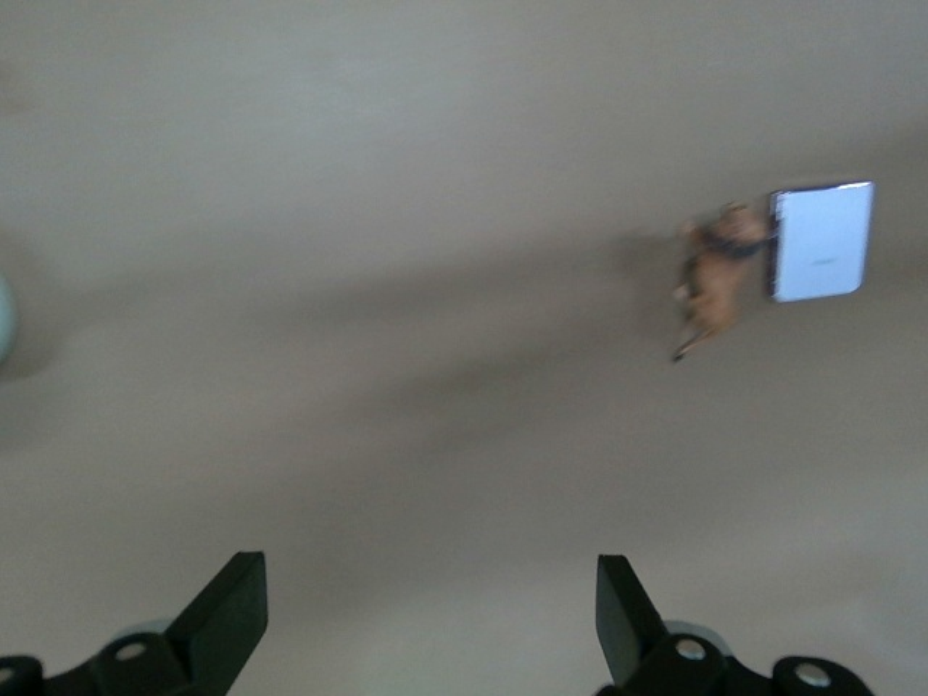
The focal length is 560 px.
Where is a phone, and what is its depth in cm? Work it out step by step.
Pixel: (819, 225)
Opposite edges: (818, 296), (822, 187)
Span in the image = √((822 − 818)² + (296 − 187)²) = 109 px
Real span ≈ 8.4 cm
Depth = focal length × real span ÷ span in the image = 560 × 8.4 ÷ 109 = 43.2 cm
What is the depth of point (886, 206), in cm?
44.1
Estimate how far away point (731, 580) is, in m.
0.543
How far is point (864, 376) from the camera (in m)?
0.488
